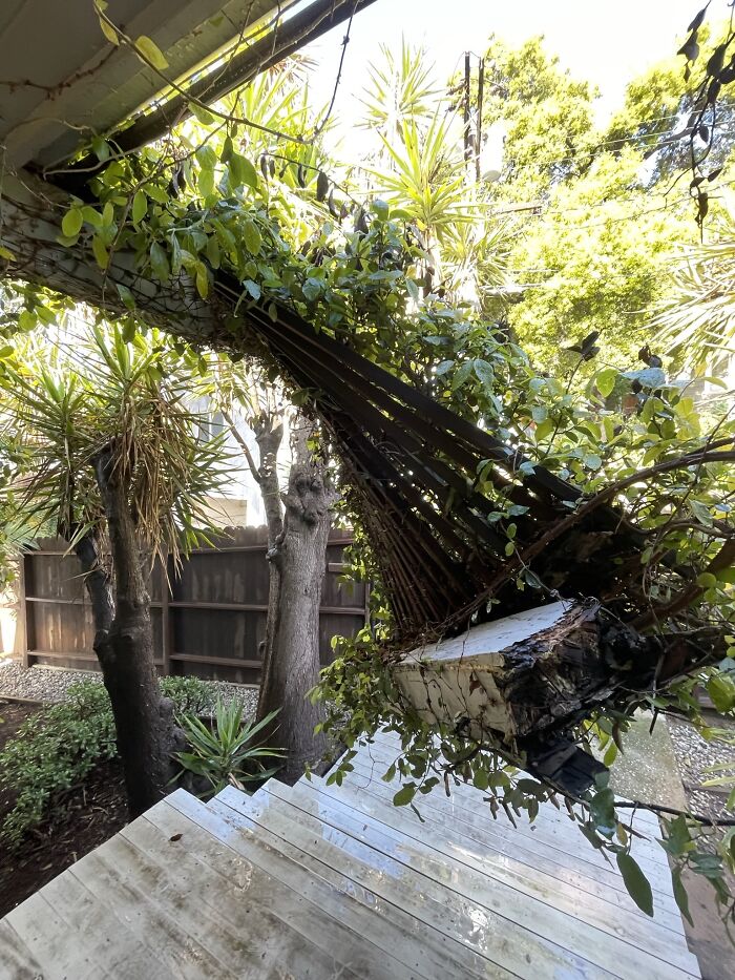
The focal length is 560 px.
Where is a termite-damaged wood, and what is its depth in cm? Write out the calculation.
Location: (530, 683)
Opposite edges: (406, 697), (660, 666)
Span in the image = √((660 − 406)² + (697 − 666)²) = 256 px
Actual span ≈ 48.1 cm
Depth = focal length × actual span ÷ span in the image = 560 × 48.1 ÷ 256 = 105.2 cm
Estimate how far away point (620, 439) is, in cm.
116.5
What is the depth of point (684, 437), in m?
1.09
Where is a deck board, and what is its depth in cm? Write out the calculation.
Location: (509, 897)
Opposite edges: (273, 790), (686, 966)
Span in the image = √((686 − 273)² + (966 − 790)²) = 449 px
Actual span ≈ 129.7 cm
Depth = focal length × actual span ÷ span in the image = 560 × 129.7 ÷ 449 = 161.8 cm
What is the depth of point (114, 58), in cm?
108.3
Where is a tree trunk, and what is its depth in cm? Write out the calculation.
Location: (131, 654)
Opposite edges: (106, 450), (150, 806)
Span in the image = √((150 − 106)² + (806 − 450)²) = 359 px
Actual span ≈ 192.0 cm
Depth = focal length × actual span ÷ span in the image = 560 × 192.0 ÷ 359 = 299.5 cm
